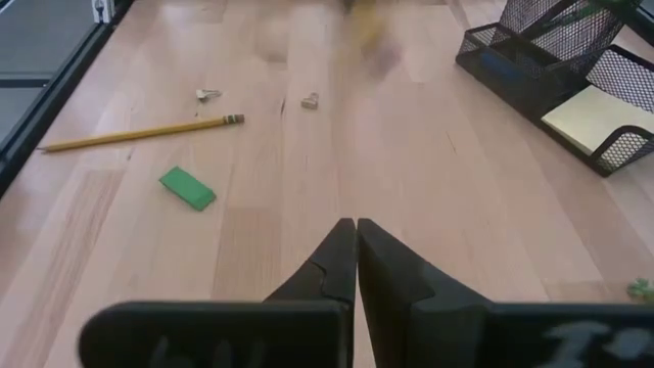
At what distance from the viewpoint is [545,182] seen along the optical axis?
0.292 m

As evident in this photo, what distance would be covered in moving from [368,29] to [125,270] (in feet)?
1.310

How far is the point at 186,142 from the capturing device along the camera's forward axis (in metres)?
0.315

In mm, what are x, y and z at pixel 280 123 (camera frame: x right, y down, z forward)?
(-46, -58, 334)

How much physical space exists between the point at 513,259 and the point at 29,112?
0.468 m

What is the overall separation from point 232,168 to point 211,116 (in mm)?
77

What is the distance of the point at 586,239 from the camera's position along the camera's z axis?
0.258 meters

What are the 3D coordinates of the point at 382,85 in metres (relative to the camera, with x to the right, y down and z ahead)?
(0.064, -0.108, 0.374)

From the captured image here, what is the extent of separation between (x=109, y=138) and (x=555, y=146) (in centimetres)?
42.9

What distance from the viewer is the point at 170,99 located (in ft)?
1.158

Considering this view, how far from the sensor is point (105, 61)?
39.4 cm

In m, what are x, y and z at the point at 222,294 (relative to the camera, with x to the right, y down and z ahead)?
(-0.071, 0.078, 0.227)

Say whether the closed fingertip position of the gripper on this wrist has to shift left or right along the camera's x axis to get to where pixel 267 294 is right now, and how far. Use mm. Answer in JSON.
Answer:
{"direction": "left", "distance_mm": 51}

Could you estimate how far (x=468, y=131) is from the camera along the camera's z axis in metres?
0.331

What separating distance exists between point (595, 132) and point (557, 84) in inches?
2.41

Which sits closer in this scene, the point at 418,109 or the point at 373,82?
the point at 418,109

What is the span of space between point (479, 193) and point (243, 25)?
1.215 feet

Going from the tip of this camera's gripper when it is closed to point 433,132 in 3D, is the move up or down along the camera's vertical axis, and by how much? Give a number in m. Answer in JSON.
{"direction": "up", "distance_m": 0.067}

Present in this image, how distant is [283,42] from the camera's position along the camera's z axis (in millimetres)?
425

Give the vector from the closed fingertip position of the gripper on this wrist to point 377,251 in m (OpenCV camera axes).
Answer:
(0.002, -0.001, -0.027)

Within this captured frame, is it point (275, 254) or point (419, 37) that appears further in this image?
point (419, 37)

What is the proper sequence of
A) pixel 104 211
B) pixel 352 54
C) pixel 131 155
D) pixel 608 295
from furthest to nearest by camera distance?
pixel 352 54 → pixel 131 155 → pixel 104 211 → pixel 608 295

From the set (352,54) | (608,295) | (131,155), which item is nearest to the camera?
(608,295)

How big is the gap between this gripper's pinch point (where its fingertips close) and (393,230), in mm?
159

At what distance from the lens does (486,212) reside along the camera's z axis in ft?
0.894

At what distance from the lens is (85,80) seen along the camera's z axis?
0.373 m

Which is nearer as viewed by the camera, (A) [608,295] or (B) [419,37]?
(A) [608,295]
